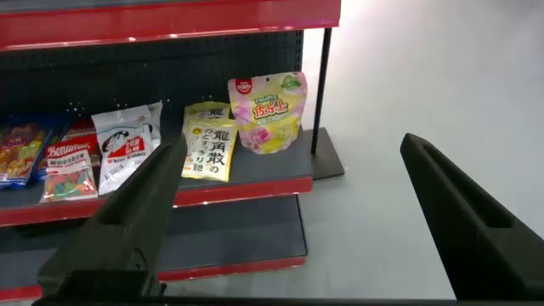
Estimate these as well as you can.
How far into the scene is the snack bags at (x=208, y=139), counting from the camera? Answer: That's 71.5 cm.
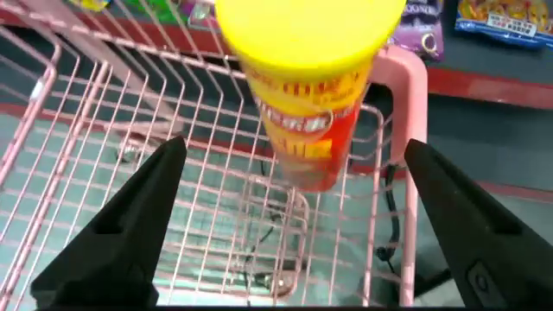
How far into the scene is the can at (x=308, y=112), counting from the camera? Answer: That's 12.5 cm.
